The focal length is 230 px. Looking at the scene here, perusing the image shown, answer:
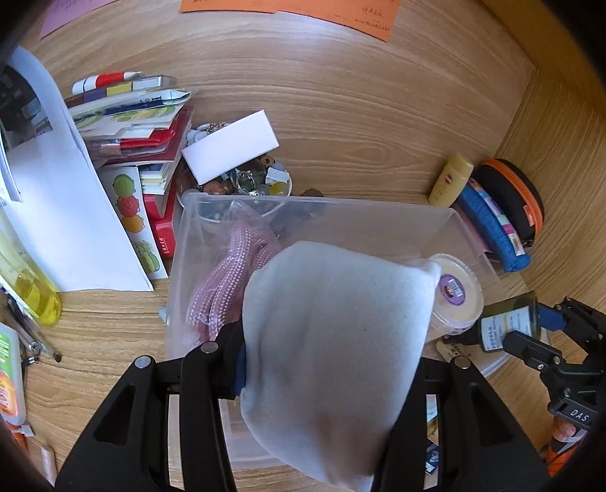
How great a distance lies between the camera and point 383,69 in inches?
7.57

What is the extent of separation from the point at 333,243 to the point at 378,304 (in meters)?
0.147

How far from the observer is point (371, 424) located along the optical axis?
0.051m

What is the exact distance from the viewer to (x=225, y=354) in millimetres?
76

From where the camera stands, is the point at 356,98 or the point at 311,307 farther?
the point at 356,98

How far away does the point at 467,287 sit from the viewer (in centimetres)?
15.5

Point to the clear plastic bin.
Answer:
[379, 216]

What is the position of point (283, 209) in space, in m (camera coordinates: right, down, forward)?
(-0.014, -0.026, 0.169)

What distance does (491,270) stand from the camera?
6.50 inches

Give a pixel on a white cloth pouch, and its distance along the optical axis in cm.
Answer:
(332, 340), 6.8 cm

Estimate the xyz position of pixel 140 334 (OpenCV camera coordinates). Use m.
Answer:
(-0.133, 0.074, 0.147)

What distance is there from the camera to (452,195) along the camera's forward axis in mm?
306

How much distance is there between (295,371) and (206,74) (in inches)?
9.43

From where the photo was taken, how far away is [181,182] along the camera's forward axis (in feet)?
0.576

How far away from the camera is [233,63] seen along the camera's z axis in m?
0.161

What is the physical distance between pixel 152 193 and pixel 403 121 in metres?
0.292

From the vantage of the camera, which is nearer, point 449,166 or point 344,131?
point 344,131

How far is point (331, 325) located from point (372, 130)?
0.262 metres

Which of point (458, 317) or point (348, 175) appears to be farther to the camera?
point (348, 175)
